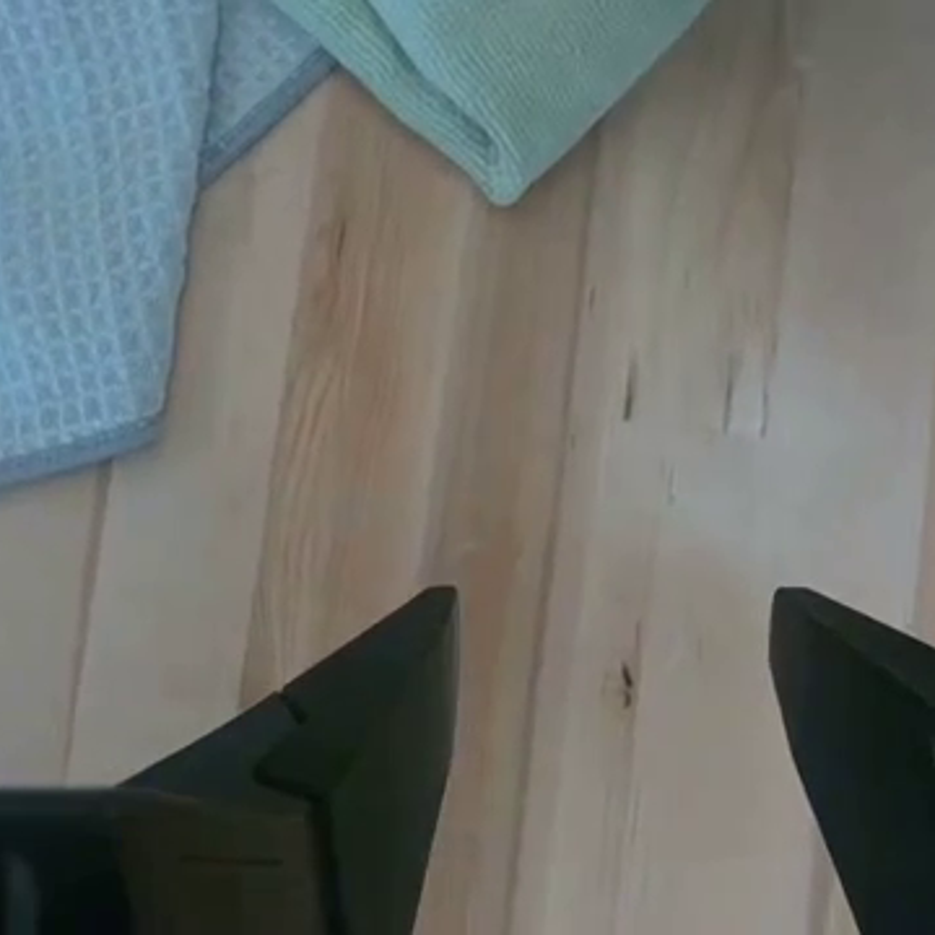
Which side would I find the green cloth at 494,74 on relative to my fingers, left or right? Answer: Left
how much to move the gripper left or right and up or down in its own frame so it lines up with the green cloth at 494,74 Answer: Left by 22 mm, up by 77 mm
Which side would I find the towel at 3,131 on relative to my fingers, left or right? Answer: Left
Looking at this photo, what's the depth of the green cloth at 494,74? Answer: 230 mm
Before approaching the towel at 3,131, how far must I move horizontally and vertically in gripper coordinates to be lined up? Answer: Left by 156 mm, up by 63 mm
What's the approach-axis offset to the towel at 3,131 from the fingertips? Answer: 149 mm
